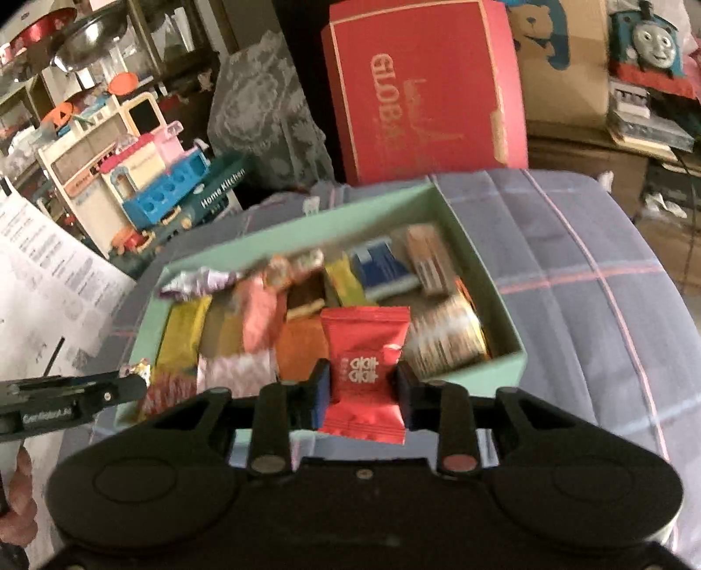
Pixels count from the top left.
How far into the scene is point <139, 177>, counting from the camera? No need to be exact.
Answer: 74 cm.
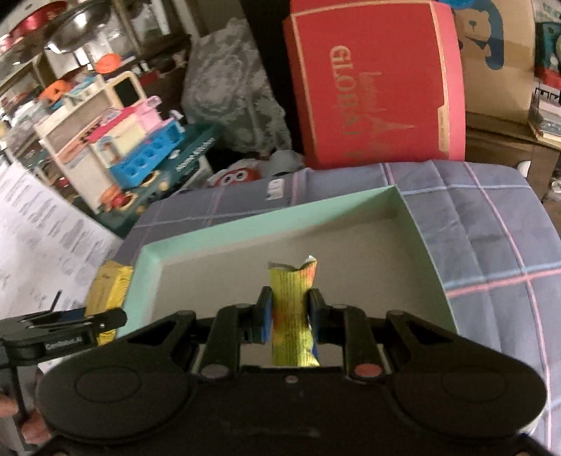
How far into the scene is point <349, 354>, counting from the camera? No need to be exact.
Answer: 6 cm.
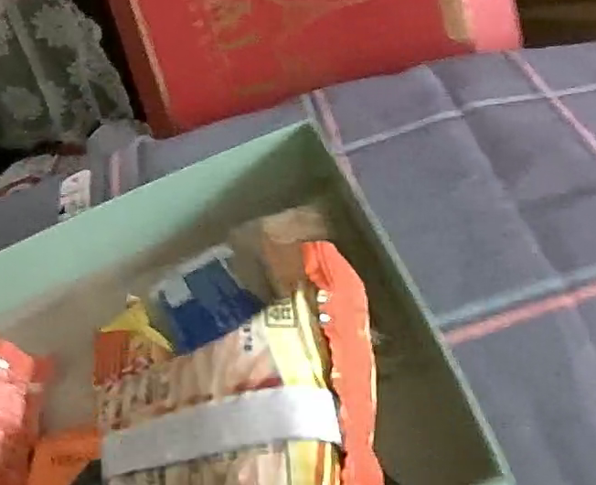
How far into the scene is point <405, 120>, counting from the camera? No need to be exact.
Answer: 45 cm.
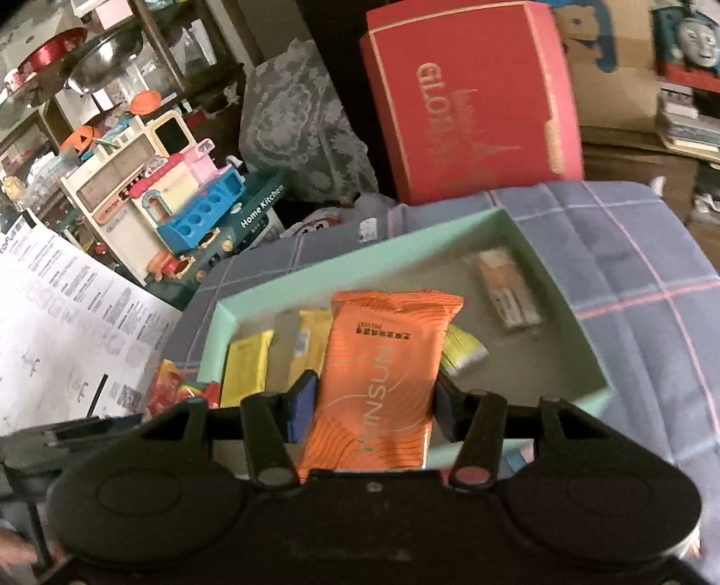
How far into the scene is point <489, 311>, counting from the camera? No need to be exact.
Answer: 33 cm.
